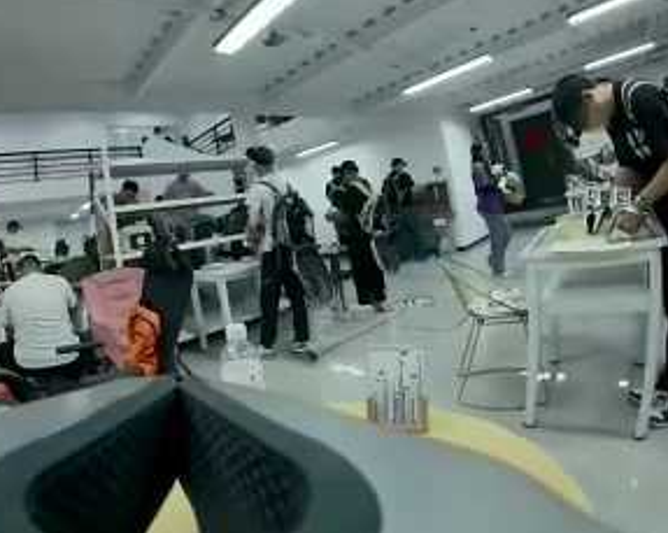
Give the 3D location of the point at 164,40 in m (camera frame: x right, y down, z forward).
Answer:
(-1.322, -1.943, 2.369)

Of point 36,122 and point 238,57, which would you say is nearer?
point 238,57

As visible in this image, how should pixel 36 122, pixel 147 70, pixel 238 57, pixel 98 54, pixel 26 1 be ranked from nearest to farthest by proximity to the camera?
pixel 26 1 < pixel 98 54 < pixel 147 70 < pixel 238 57 < pixel 36 122

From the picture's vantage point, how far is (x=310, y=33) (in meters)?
2.886

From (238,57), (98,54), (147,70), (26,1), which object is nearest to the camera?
(26,1)

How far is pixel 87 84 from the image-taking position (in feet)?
8.506

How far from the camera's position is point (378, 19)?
3.250 meters

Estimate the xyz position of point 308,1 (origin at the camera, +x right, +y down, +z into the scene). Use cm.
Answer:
(-5.4, -224.2, 258.5)

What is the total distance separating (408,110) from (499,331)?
11.999ft

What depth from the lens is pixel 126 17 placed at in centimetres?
195.2

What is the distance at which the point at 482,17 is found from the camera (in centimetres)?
360.5

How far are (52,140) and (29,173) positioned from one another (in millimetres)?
628

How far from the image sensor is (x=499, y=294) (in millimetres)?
2099

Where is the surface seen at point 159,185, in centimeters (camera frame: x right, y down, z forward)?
(-184.9, -87.2, 341.1)

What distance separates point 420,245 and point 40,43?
17.364 ft

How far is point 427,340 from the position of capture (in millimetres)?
2974

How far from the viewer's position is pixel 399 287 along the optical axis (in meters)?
4.654

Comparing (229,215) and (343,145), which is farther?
(343,145)

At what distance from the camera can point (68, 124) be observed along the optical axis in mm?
3826

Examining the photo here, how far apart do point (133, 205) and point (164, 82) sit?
1.628 m

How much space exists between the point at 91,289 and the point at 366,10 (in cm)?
359.7

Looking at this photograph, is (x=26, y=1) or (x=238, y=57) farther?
(x=238, y=57)

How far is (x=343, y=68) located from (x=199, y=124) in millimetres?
2101
